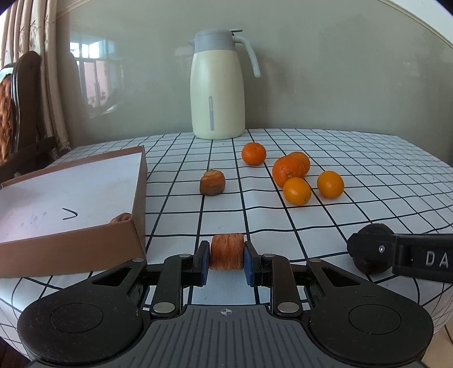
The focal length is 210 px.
Prompt: Reading the image line by line, starting at the top like a page of text, which of the cream thermos jug seen at column 217, row 88 or the brown withered fruit seen at column 212, row 183 comes later?
Response: The brown withered fruit

Prompt: Applying a synthetic depth-of-field filter focused right near the lens, which would lose more detail, the cream thermos jug seen at column 217, row 88 or the brown withered fruit seen at column 212, row 183?
Response: The cream thermos jug

Prompt: If detections are sorted by top-left-origin y in ascending order, which comes first, the brown withered fruit seen at column 212, row 183 or the cream thermos jug seen at column 217, row 88?
Response: The cream thermos jug

